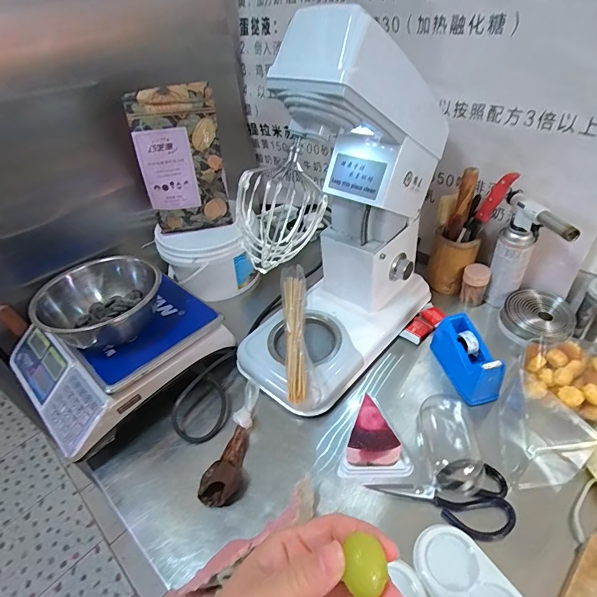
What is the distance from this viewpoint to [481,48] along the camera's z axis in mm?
635

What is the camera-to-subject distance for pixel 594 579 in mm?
441

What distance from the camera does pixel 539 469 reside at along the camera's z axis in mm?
567

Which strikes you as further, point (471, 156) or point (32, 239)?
point (32, 239)

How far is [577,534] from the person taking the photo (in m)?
0.489

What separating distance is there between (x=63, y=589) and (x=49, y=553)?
13.1 centimetres

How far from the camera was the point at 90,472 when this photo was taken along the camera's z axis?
0.617 m

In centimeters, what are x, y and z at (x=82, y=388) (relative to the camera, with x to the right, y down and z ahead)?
(-35.8, 14.8, 63.5)

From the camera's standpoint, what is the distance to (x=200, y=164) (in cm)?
78.3

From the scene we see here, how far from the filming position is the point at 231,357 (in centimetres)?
73.6

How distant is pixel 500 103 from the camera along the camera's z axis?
0.658 m

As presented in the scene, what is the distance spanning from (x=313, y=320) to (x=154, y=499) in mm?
402

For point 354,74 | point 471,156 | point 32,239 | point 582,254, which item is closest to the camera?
point 354,74

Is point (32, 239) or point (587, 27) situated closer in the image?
point (587, 27)

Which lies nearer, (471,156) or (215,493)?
(215,493)

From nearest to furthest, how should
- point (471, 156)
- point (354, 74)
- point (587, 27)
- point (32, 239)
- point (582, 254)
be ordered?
point (354, 74) → point (587, 27) → point (582, 254) → point (471, 156) → point (32, 239)

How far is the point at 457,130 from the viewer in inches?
28.78

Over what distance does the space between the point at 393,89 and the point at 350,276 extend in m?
0.345

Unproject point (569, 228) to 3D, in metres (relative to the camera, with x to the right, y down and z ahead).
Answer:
(0.413, -0.107, 0.583)

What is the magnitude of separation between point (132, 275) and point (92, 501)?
1.039m

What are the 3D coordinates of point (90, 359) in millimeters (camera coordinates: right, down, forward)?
(-349, 103, 641)

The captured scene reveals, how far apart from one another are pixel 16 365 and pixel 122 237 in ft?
1.190

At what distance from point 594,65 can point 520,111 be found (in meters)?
0.108
